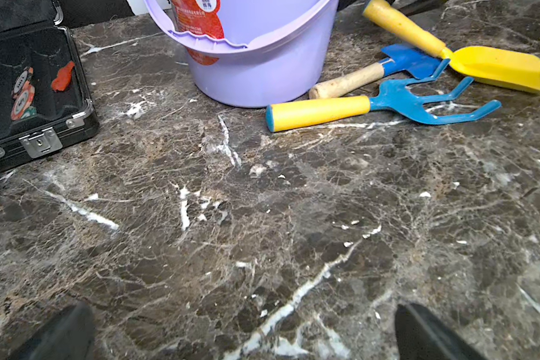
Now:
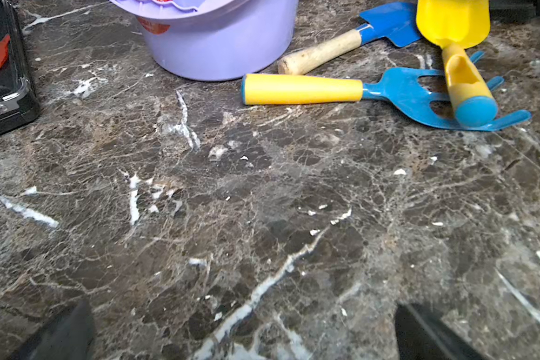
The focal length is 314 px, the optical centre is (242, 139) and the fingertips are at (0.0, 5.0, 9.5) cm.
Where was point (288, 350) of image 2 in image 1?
[328, 345]
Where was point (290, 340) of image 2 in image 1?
[329, 337]
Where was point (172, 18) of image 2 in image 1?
[223, 53]
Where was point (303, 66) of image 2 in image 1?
[332, 93]
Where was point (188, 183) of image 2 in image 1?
[232, 196]
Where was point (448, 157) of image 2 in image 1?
[469, 183]
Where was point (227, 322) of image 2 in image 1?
[272, 318]
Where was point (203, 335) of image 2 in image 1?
[251, 329]
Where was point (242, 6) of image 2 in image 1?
[285, 44]
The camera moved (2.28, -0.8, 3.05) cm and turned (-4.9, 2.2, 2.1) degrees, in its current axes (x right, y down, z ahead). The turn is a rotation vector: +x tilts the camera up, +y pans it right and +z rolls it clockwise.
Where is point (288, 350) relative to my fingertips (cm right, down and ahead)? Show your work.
In image 1: (328, 345)
Lens distortion: small
Corrected for the turn = (328, 345) rotated by (4.9, -2.2, -2.1) degrees = (318, 304)
Parallax in y = 304 - 350 = -46 px
Pixels from centre = 304 - 139 = 165 px
Depth = (focal length · move down - pixels from centre · move ahead) / parallax = (314 · (-0.8) - 165 · 3.05) / (-46) = (-251.2 - 503.25) / (-46) = -754.45 / (-46) = 16.4 cm
Right of the camera ≈ 2.4 cm
Down from the camera ≈ 10.3 cm
From the fingertips = (right, down, depth) - fingertips = (2.4, 10.3, 16.4) - (0.0, 5.0, 9.5) = (2.4, 5.3, 6.9) cm
Between the fingers? no
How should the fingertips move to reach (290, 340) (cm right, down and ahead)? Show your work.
In image 1: (329, 337)
Lens distortion: small
Corrected for the turn = (329, 337) rotated by (4.9, -2.2, -2.1) degrees = (319, 297)
Parallax in y = 297 - 340 = -43 px
Pixels from centre = 297 - 139 = 158 px
Depth = (focal length · move down - pixels from centre · move ahead) / parallax = (314 · (-0.8) - 158 · 3.05) / (-43) = (-251.2 - 481.9) / (-43) = -733.1 / (-43) = 17.0 cm
Right of the camera ≈ 2.6 cm
Down from the camera ≈ 10.2 cm
From the fingertips = (right, down, depth) - fingertips = (2.6, 10.2, 17.0) - (0.0, 5.0, 9.5) = (2.6, 5.2, 7.5) cm
Between the fingers? no
